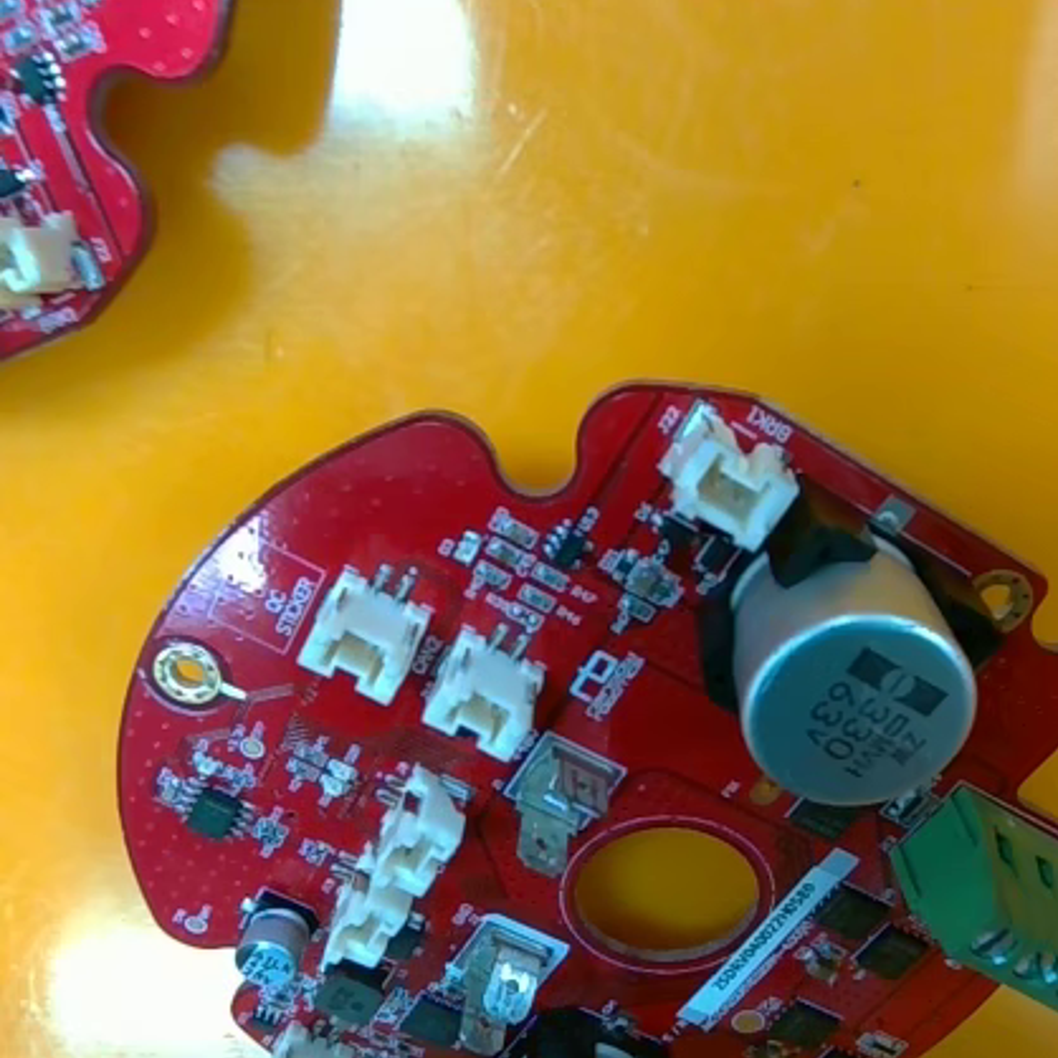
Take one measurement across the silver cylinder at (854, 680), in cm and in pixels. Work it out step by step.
Real size: about 2.0 cm
Endpoints: (838, 566), (872, 804)
Size in pixels = sqrt((872 - 838)^2 + (804 - 566)^2) = 240 px
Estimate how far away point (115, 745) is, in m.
0.107
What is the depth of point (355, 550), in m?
0.086
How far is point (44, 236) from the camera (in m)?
0.079
